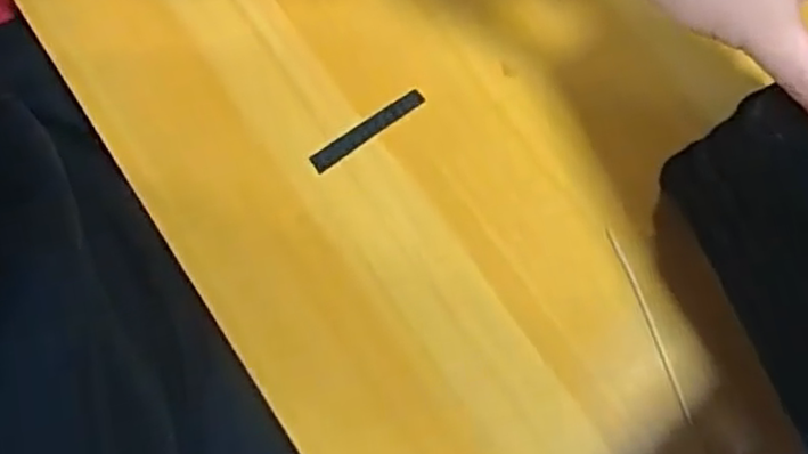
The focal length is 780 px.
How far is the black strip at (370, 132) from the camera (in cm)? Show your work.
Edge pixels: (313, 168), (423, 95)
Real span: about 7.3 cm
Span in the image = sqrt((423 - 313)^2 + (168 - 95)^2) = 132 px
Distance = focal length * real span / span in the image = 780 * 7.3 / 132 = 43.1 cm
